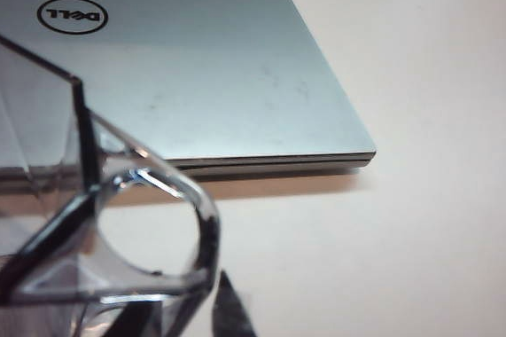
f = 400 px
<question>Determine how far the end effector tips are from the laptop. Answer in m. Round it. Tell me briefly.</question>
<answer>About 0.18 metres from the laptop.</answer>
